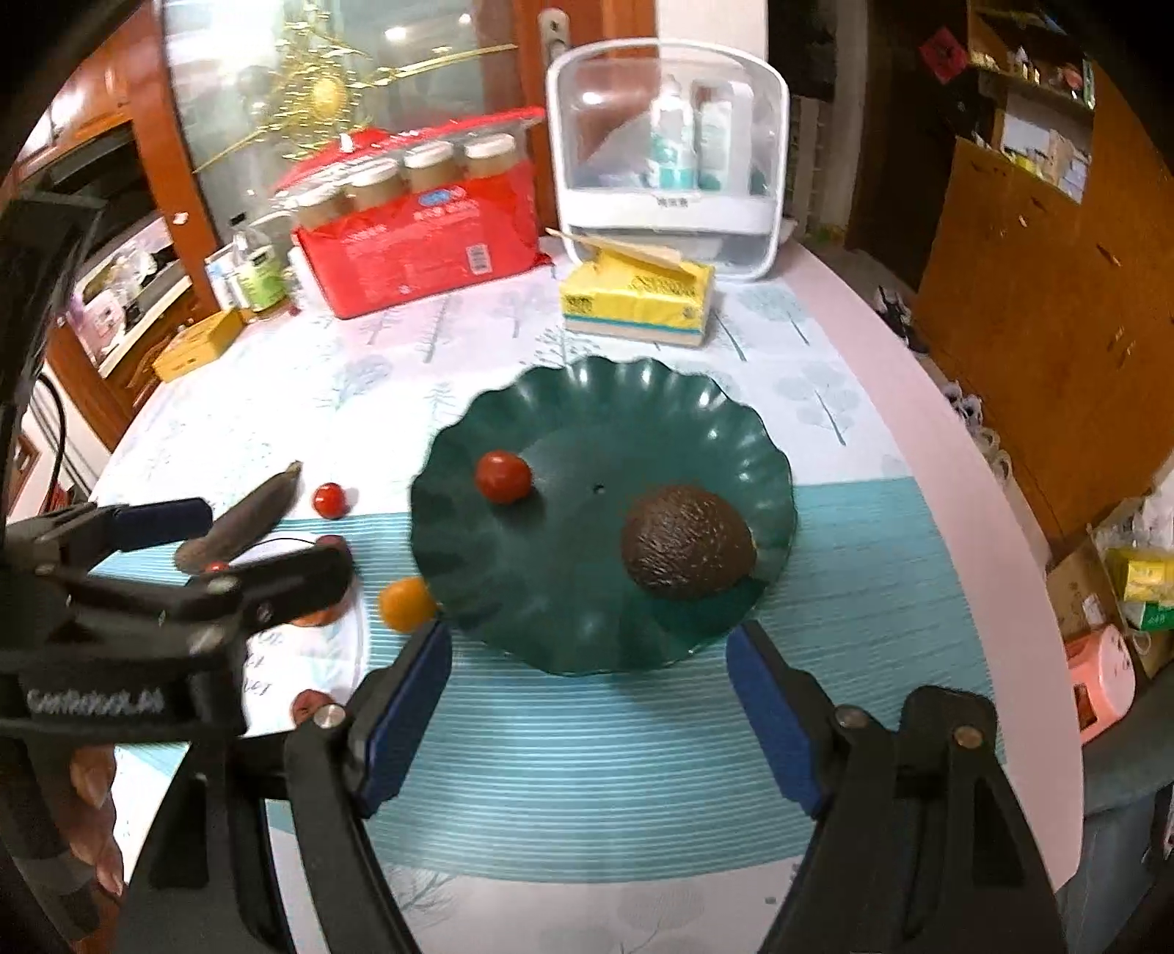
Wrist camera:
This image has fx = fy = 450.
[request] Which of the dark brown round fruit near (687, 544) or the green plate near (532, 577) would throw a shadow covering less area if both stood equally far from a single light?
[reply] the dark brown round fruit
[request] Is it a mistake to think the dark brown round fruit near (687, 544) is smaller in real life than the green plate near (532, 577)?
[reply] no
